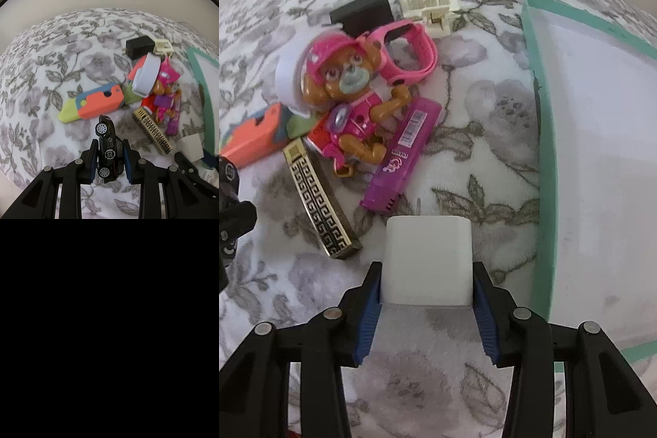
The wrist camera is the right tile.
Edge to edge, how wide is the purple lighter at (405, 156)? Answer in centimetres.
1.9 centimetres

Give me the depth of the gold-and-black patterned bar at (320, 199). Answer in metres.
0.126 metres

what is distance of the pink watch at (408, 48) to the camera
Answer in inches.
6.8 inches

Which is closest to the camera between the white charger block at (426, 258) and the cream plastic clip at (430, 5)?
The white charger block

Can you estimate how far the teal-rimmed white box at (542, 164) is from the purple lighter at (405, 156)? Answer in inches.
3.2 inches

